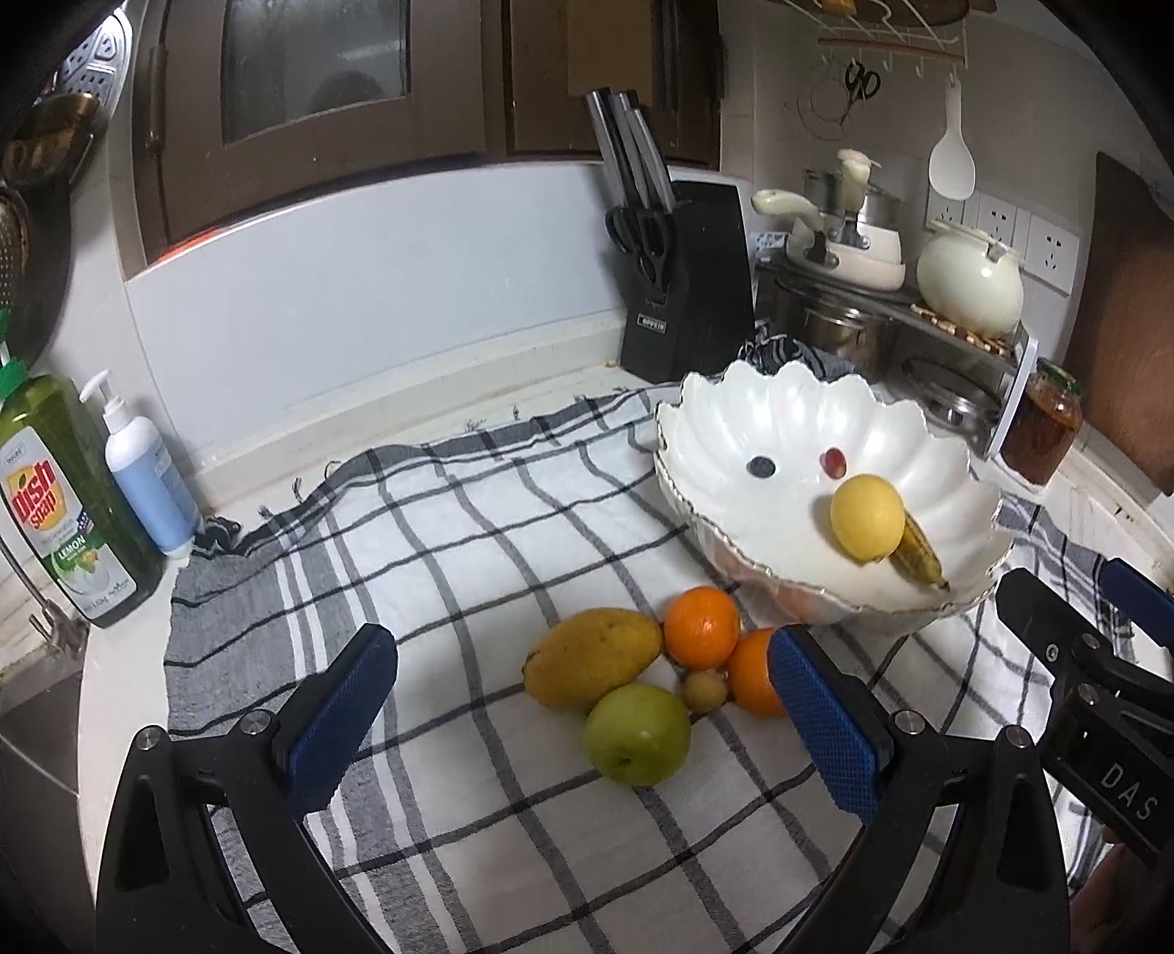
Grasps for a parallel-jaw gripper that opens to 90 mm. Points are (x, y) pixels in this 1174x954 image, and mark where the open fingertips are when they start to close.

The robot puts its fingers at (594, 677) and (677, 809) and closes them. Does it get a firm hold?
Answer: No

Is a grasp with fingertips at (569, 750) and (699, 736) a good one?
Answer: Yes

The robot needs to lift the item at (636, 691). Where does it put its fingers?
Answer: [[584, 809], [674, 681]]

